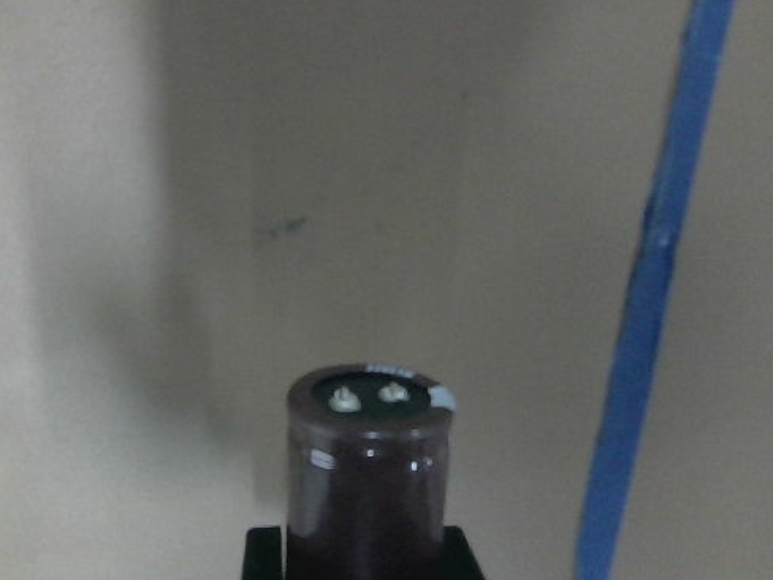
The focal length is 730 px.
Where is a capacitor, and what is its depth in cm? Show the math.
Position in the image: (366, 425)
Edges: (289, 521), (442, 521)
Span in the image = 442 - 289 = 153 px
True span ≈ 2.9 cm
Depth = focal length · true span / span in the image = 730 · 2.9 / 153 = 13.8 cm
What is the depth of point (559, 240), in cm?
16.6
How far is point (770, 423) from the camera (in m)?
0.18
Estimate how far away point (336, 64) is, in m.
0.15
